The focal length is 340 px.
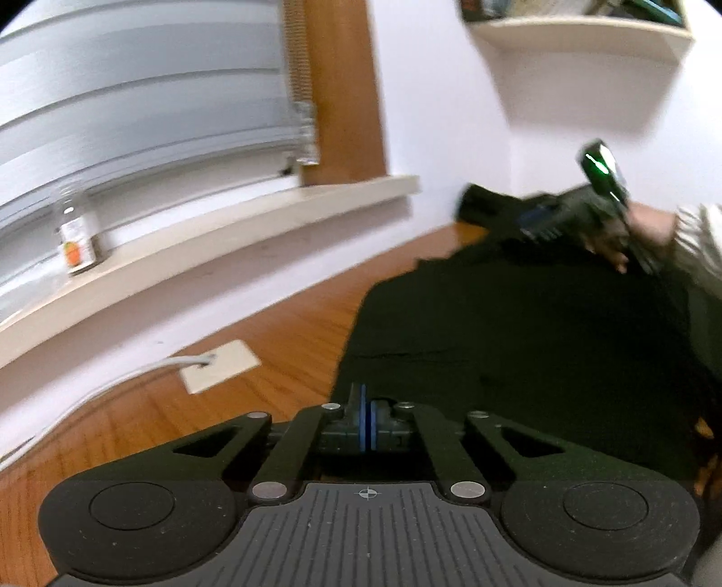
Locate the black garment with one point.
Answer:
(519, 343)

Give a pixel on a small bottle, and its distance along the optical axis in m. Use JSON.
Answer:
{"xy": [77, 244], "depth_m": 0.216}

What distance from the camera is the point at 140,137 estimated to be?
0.27 meters

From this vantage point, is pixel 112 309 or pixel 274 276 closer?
pixel 112 309

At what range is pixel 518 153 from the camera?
31.64 inches

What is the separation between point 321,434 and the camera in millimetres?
90

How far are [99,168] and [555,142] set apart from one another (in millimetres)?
971

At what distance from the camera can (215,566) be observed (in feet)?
0.12

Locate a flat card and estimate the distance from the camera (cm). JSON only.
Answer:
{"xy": [221, 373], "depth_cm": 27.3}

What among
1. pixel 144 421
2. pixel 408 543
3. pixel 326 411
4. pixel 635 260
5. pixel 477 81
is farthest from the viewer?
pixel 477 81

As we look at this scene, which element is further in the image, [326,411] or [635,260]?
[635,260]

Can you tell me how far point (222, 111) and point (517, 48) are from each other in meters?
0.77

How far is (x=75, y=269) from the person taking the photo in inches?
8.57

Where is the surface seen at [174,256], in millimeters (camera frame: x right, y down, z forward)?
(-159, -42, 251)

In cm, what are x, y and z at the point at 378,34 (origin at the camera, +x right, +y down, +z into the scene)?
(2.1, -41.0, 39.0)

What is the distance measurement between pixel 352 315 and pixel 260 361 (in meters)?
0.11

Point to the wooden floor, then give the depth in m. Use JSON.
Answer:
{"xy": [280, 343], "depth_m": 0.310}

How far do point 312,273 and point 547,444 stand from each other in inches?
14.80

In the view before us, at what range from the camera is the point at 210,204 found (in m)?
0.39

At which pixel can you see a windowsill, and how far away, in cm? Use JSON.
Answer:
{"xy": [235, 239], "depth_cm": 29.1}

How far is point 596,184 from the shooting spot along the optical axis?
0.27 m

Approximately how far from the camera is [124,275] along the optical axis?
0.22m
